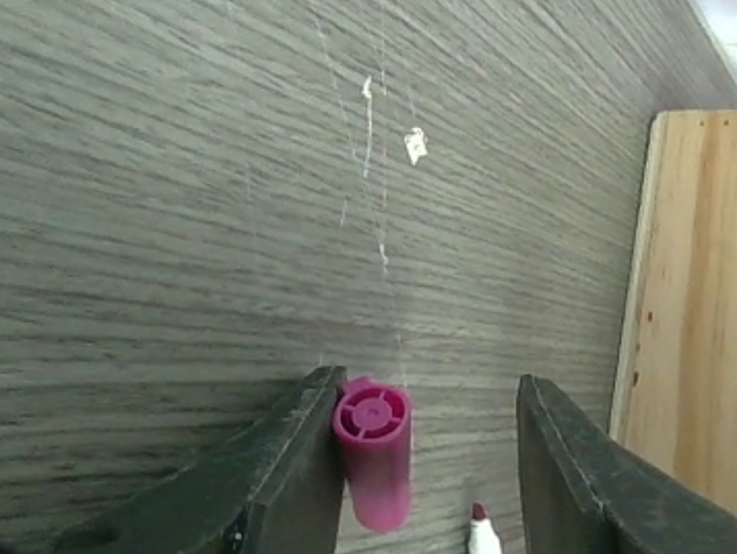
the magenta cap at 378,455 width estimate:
1.1 cm
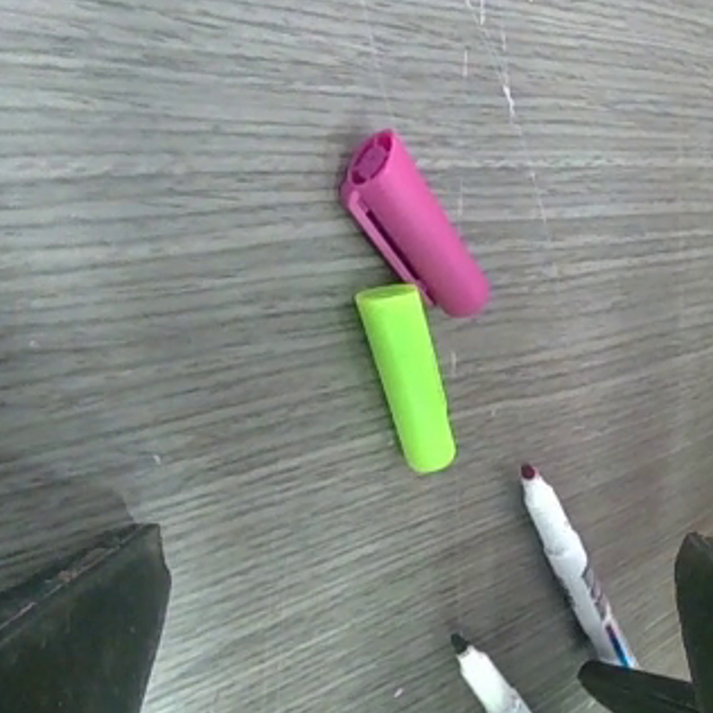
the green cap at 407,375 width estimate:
1.2 cm
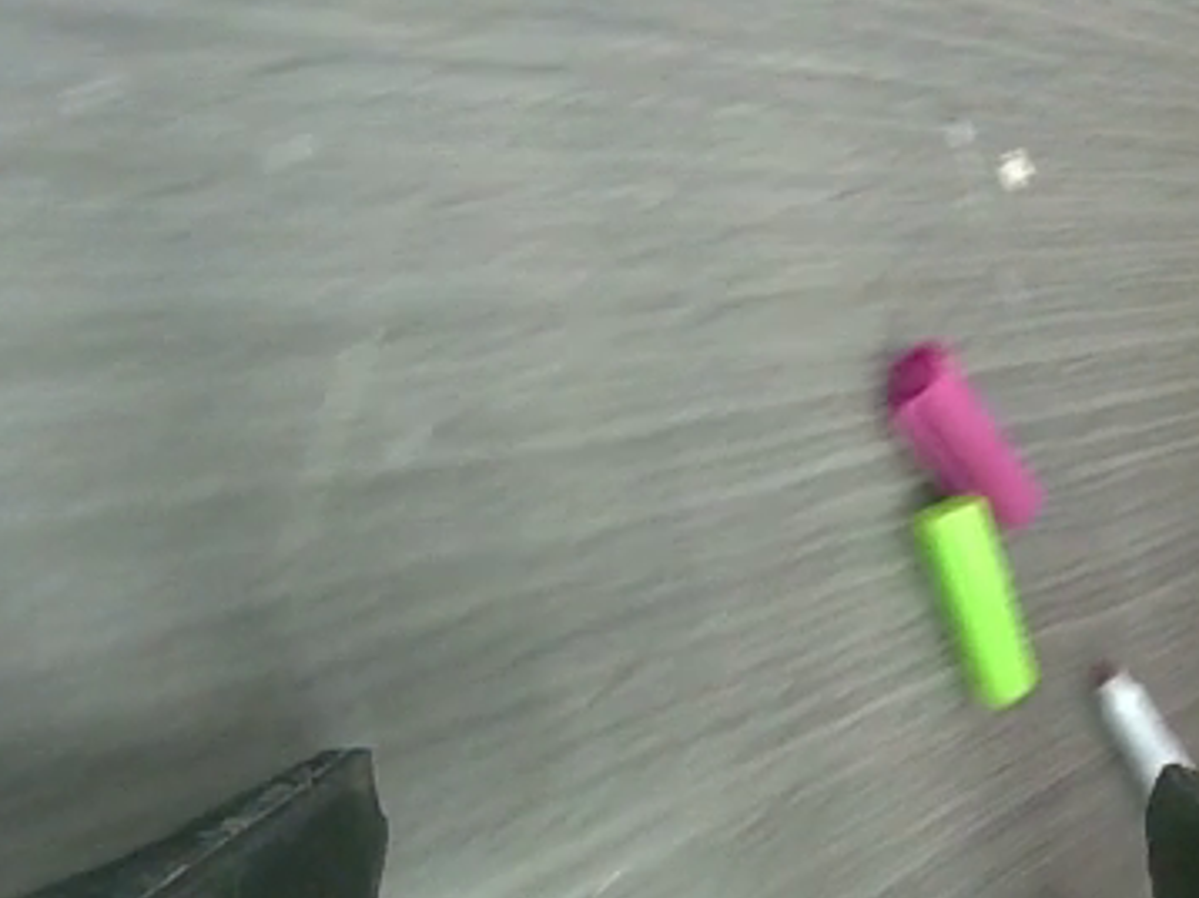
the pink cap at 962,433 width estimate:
1.5 cm
